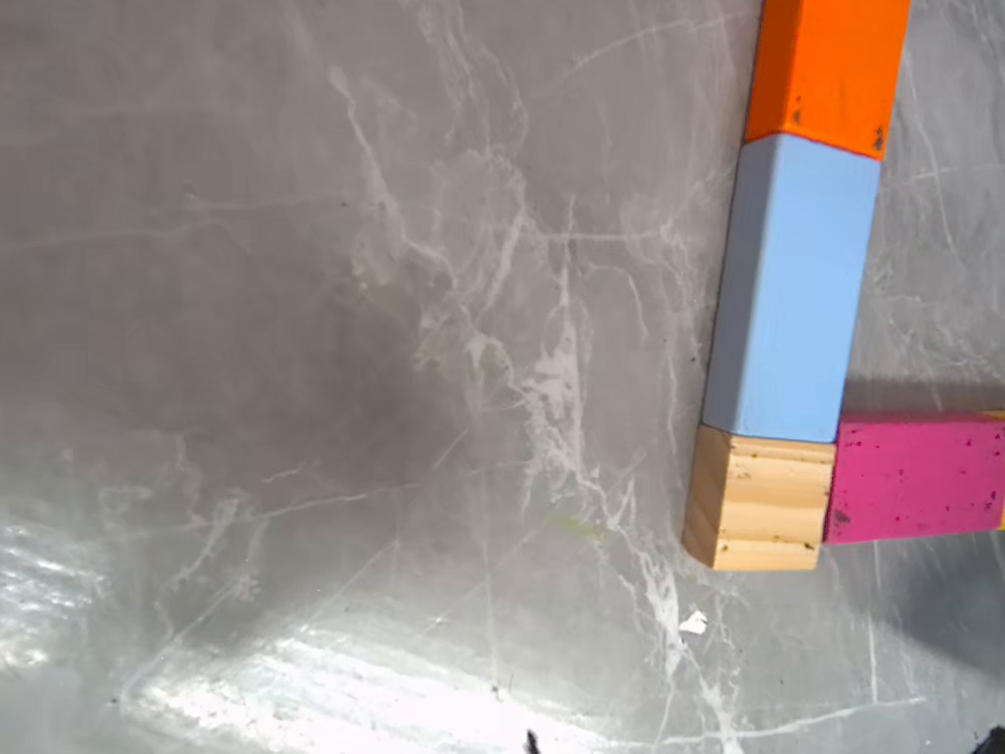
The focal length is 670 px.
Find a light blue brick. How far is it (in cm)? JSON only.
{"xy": [807, 188], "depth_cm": 14.2}
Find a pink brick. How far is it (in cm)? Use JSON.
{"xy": [920, 472], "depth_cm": 16.8}
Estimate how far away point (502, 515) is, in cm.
14.5
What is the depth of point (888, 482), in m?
0.164
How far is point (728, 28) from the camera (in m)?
0.146
